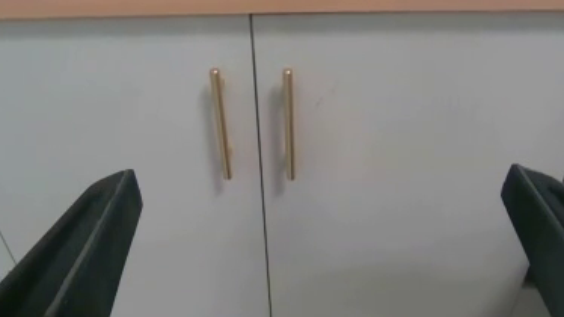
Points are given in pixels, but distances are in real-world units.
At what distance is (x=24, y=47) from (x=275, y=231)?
363mm

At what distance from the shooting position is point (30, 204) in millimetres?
649

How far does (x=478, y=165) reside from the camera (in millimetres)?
593

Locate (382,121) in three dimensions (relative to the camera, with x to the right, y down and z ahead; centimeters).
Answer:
(11.4, -4.1, 56.4)

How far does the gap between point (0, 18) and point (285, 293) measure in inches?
19.89

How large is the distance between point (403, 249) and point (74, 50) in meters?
0.48

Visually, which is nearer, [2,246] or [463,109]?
[463,109]

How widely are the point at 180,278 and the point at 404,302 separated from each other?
0.34m

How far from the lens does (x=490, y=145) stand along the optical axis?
0.58 meters

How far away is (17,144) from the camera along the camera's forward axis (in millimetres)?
595

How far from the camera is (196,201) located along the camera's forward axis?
0.64 metres

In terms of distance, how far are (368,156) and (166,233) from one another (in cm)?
29.3

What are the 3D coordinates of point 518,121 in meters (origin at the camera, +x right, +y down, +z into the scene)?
(0.266, -0.041, 0.556)

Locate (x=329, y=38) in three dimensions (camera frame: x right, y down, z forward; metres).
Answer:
(0.048, -0.120, 0.511)

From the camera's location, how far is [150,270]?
0.72 metres

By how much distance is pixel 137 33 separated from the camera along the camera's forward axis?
514 mm

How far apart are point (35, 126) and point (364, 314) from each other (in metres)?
0.54

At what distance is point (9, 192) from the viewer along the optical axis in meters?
0.64

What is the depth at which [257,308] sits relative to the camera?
0.76 metres

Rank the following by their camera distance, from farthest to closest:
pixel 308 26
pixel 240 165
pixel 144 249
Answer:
pixel 144 249 > pixel 240 165 > pixel 308 26

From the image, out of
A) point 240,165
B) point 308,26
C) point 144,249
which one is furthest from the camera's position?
point 144,249

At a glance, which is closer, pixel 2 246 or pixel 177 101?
pixel 177 101

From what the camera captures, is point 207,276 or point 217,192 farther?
point 207,276
